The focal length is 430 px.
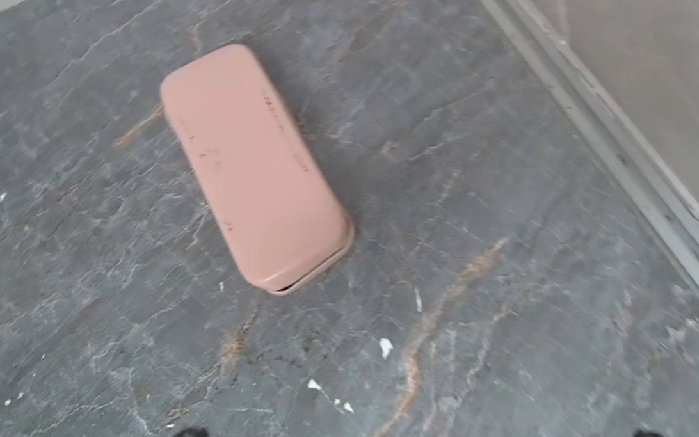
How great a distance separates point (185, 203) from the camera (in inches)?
12.84

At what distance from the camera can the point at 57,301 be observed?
320 mm

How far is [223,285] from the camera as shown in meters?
0.302

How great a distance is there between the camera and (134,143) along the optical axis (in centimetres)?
35.0

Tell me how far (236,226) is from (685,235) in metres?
0.298

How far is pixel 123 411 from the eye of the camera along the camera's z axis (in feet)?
0.951

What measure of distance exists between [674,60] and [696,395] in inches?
7.84

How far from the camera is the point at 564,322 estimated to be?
253 millimetres

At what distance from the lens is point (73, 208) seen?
0.341 m

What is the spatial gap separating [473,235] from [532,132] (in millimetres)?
86

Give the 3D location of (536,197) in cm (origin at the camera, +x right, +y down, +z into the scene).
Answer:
(13.0, -1.4, 27.9)

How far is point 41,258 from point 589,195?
0.374 meters

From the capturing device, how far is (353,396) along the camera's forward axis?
0.266 m

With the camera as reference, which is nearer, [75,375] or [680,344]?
[680,344]

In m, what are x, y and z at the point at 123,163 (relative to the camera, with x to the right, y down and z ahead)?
(-0.158, -0.038, 0.346)

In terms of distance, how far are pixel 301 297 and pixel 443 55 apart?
199mm

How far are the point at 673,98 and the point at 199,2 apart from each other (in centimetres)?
37.7

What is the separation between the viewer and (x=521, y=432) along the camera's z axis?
0.241 metres

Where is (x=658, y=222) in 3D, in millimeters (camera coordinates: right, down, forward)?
(212, 3, 262)

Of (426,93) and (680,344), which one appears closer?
(680,344)

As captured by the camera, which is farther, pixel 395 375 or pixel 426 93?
pixel 426 93
